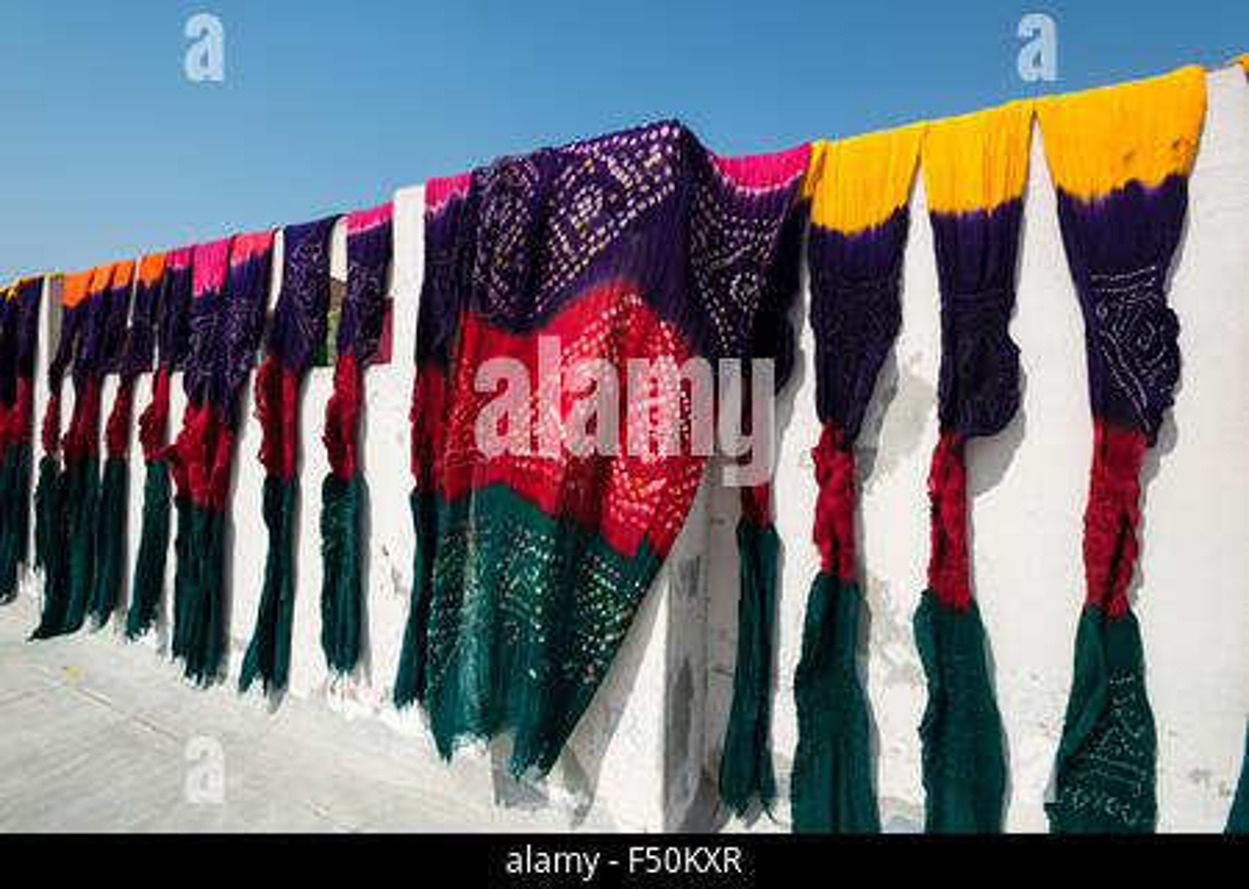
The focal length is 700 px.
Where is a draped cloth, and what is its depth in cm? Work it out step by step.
Position in the image: (1128, 412)
Edges: (1106, 829), (1128, 84)
Apparent size = √((1128 − 1106)² + (829 − 84)²) = 745 px
Real size ≈ 110.0 cm
Depth = focal length × real size ÷ apparent size = 700 × 110.0 ÷ 745 = 103.4 cm
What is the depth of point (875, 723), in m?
1.204
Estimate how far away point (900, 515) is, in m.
1.187
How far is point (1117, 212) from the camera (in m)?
1.040
